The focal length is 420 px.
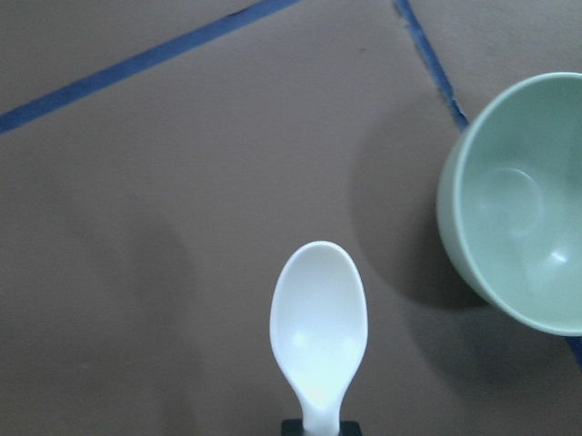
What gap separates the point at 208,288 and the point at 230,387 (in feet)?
0.186

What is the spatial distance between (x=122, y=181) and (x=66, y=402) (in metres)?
0.122

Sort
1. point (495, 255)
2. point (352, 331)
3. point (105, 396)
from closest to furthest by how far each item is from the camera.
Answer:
1. point (352, 331)
2. point (105, 396)
3. point (495, 255)

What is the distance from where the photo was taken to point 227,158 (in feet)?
0.810

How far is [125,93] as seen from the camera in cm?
24.1

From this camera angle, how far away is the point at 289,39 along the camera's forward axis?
0.847 ft

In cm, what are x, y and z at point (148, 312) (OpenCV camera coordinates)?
(-7.9, 5.2, 23.4)

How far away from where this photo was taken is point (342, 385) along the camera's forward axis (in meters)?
0.143

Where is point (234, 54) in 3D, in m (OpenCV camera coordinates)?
(-0.034, -0.099, 0.252)

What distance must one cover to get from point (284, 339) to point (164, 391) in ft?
0.391

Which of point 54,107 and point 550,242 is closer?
point 54,107

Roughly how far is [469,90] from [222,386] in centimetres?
23.8

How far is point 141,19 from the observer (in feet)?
0.806

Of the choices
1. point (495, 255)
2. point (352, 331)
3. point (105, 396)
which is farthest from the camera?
point (495, 255)

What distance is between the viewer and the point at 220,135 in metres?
0.247

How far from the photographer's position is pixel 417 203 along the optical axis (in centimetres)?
26.3

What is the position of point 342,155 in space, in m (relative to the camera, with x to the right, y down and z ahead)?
(0.031, -0.039, 0.257)

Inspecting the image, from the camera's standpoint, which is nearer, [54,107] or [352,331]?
[352,331]

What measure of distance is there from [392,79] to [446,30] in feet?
0.169

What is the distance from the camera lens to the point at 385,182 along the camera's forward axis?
10.25 inches

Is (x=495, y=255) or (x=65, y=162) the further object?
(x=495, y=255)

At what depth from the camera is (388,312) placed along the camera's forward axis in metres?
0.254

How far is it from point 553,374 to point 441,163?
0.152 m
